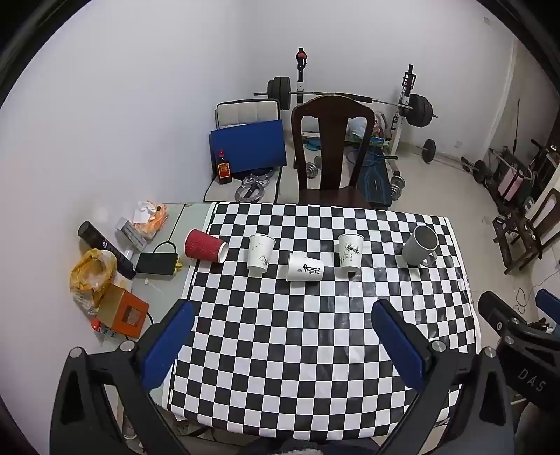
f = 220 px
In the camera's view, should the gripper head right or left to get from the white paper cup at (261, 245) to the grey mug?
right
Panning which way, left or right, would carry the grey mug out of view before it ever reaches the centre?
left
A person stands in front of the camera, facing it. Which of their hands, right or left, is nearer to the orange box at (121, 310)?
right
